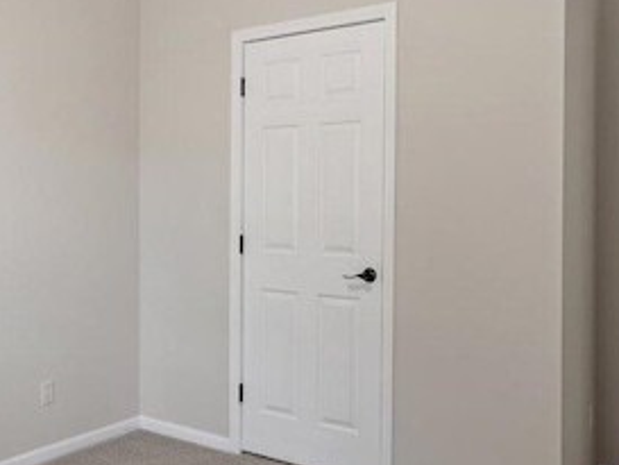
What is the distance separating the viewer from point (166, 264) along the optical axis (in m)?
4.21

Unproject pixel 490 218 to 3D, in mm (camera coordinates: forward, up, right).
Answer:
(3114, 57, 711)

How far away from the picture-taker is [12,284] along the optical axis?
3677 mm

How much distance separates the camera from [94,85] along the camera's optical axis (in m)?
4.01

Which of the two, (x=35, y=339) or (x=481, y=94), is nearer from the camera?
(x=481, y=94)

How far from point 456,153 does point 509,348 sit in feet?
2.63

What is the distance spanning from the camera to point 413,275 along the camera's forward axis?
10.9 ft

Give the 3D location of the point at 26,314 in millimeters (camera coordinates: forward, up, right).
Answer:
(3745, -405, -1417)

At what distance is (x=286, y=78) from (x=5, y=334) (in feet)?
6.08

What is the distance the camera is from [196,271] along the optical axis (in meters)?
4.10

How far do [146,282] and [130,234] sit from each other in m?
0.28

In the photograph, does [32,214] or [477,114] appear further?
[32,214]

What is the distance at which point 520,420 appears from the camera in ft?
10.1

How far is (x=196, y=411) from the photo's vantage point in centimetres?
411

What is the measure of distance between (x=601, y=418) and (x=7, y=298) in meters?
2.81

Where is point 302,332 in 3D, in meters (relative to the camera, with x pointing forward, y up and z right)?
(3.74, -0.48, -0.04)

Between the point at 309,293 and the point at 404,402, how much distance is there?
0.68 m

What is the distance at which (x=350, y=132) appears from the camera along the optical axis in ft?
11.5

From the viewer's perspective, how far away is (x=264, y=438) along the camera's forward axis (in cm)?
388

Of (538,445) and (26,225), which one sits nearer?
(538,445)

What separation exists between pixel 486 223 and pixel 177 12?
6.77 feet
